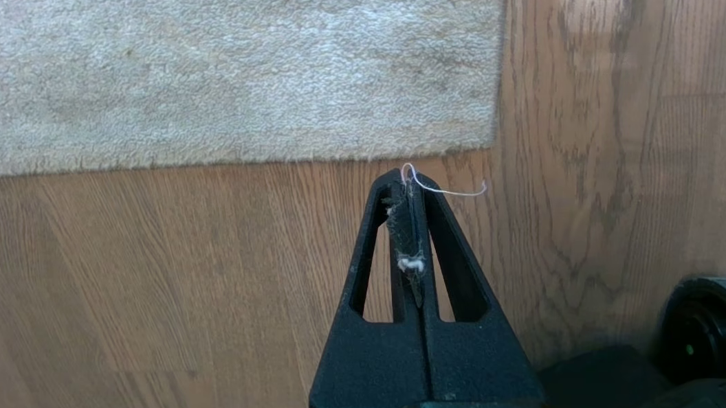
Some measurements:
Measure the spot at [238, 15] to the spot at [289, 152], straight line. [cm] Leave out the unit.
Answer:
12.8
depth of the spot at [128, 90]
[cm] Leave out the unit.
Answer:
43.0
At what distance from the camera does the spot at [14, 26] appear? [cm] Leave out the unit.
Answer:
41.5
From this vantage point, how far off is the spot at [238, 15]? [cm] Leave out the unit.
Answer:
39.7
